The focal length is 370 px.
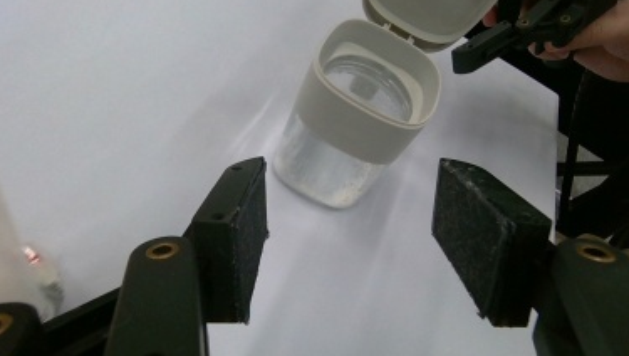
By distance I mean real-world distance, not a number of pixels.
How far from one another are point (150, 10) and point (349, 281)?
0.282 m

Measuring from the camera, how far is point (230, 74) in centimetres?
30.8

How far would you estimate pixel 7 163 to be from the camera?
217 millimetres

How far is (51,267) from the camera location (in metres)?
0.196

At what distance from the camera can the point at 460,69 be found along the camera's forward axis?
0.825ft

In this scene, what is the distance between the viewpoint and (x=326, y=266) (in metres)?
0.247

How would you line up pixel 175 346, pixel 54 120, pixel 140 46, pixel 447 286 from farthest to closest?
pixel 140 46, pixel 447 286, pixel 54 120, pixel 175 346

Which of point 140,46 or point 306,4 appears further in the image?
point 306,4

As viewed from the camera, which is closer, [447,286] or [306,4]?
[447,286]

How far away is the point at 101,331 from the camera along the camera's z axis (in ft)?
0.216

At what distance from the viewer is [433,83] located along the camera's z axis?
223 mm

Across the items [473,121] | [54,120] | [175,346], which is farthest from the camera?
[473,121]

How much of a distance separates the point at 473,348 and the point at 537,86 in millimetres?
350

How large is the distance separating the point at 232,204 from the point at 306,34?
322mm

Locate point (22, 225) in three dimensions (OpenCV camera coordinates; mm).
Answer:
(-163, 27, 202)

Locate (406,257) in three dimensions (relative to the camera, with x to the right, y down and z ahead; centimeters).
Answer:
(6.9, 5.9, 27.1)

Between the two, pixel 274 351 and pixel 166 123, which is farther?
pixel 166 123

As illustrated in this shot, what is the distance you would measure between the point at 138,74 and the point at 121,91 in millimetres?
21

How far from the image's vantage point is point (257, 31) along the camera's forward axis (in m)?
0.347

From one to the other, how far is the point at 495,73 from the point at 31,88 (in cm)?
45.7

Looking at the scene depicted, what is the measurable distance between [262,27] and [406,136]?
0.220m

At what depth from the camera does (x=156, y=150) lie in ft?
0.826

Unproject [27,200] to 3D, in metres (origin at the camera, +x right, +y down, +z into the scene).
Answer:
(-0.166, 0.013, 0.210)
